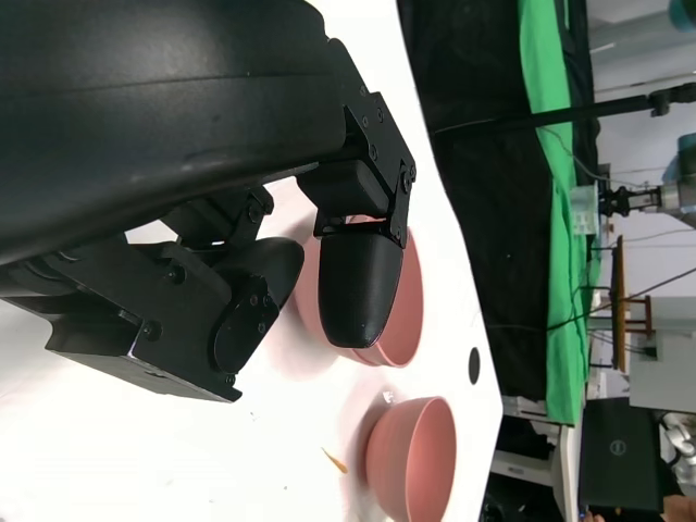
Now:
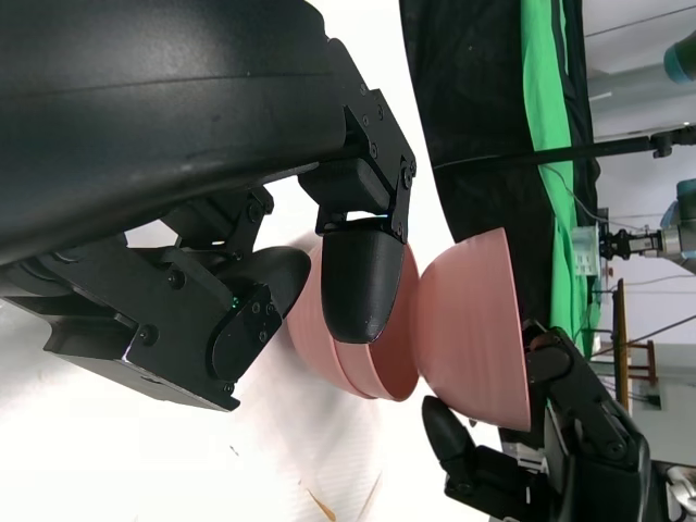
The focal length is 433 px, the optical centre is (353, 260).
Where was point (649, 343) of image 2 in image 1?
[647, 297]
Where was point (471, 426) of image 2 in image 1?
[472, 384]
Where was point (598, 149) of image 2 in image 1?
[597, 109]
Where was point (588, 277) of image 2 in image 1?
[587, 236]
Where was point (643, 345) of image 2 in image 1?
[641, 300]
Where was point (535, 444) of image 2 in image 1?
[535, 397]
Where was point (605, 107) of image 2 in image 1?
[608, 58]
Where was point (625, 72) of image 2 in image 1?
[629, 21]
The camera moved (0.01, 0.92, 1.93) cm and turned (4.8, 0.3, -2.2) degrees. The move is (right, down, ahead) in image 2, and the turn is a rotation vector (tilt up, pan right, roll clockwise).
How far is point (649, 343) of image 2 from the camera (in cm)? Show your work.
Match in image 1: (647, 297)
Lens distortion: small
Without the rotation = (647, 297) rotated by (-4.8, -0.3, 2.2) degrees = (645, 345)
Parallax in x = 645 - 649 = -4 px, too small to triangulate
Estimated depth ~ 113.5 cm
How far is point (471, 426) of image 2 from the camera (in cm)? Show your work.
Match in image 1: (472, 384)
Lens distortion: small
Without the rotation = (472, 384) rotated by (-4.8, -0.3, 2.2) degrees = (467, 429)
Parallax in x = 467 - 471 = -4 px, too small to triangulate
Estimated depth ~ 63.9 cm
